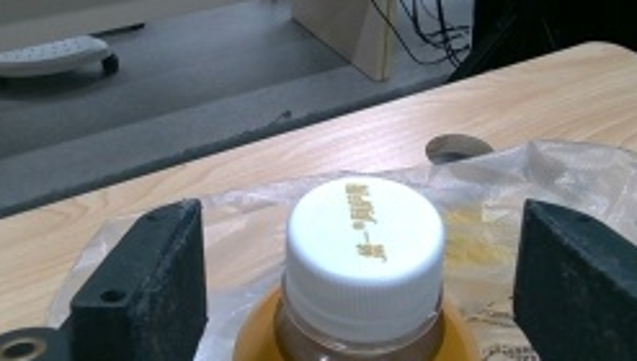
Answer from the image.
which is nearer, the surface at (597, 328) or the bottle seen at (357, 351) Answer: surface at (597, 328)
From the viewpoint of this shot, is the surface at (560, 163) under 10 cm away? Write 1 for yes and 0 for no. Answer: 0
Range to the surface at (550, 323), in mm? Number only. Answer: 94
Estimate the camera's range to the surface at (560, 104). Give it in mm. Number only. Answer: 462
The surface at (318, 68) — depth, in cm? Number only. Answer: 178
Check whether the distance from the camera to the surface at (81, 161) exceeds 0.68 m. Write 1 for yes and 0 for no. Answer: 1
